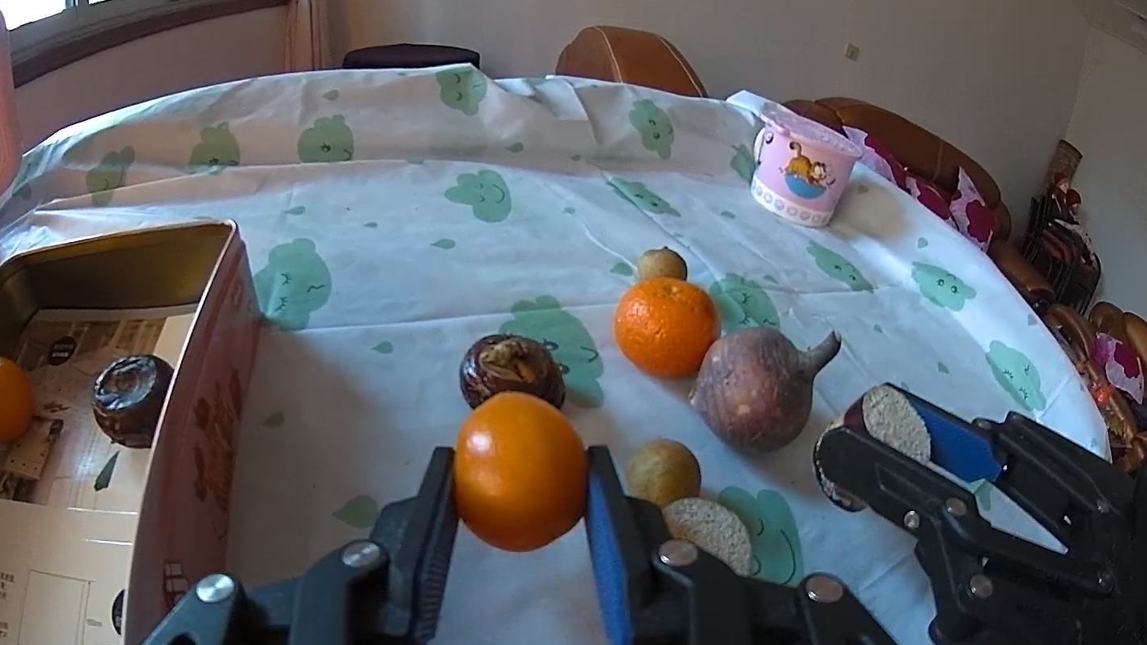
Of the pink cartoon cup seen at [804, 159] and the smooth orange fruit seen at [518, 456], the more remote from the camera is the pink cartoon cup.
From the image, the width of the smooth orange fruit seen at [518, 456] is estimated at 3.0 cm.
